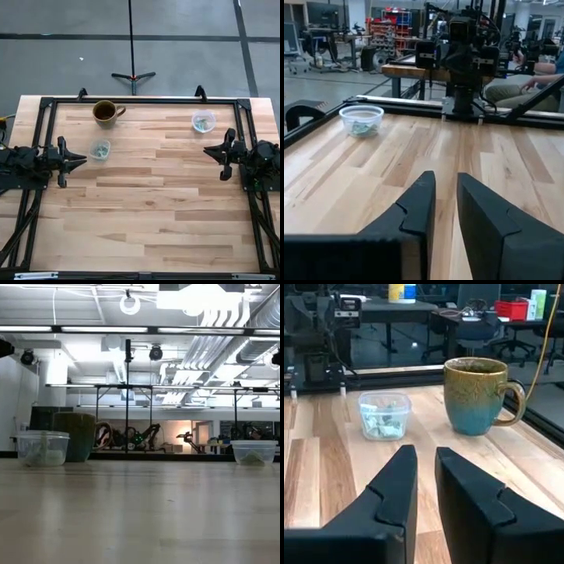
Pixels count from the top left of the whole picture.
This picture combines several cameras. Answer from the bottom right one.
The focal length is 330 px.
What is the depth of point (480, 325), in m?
2.53
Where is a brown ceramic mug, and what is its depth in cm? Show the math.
Location: (480, 396)
Opposite edges: (444, 397), (525, 394)
Span in the image = sqrt((525 - 444)^2 + (397 - 394)^2) = 81 px
Real span: about 12.5 cm
Distance from the camera = focal length * real span / span in the image = 330 * 12.5 / 81 = 50.9 cm
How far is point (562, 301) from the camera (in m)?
2.98
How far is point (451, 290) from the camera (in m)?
3.66
